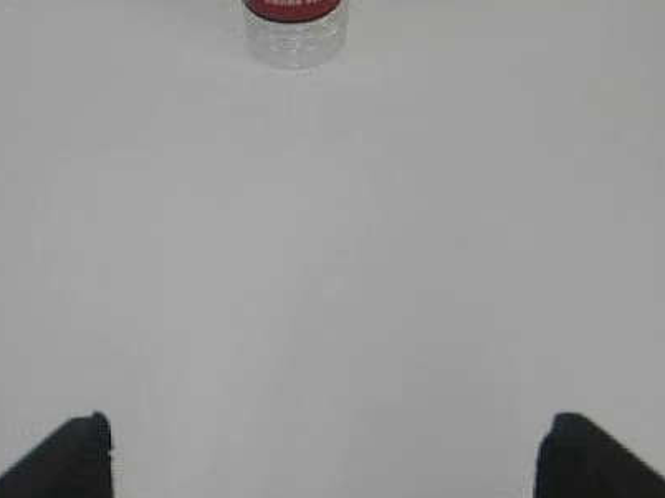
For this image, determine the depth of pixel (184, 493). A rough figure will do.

14 inches

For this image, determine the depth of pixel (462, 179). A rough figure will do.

18 inches

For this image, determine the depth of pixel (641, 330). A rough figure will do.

15 inches

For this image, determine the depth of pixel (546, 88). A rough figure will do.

20 inches

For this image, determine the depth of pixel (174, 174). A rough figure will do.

18 inches

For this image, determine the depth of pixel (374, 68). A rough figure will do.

20 inches

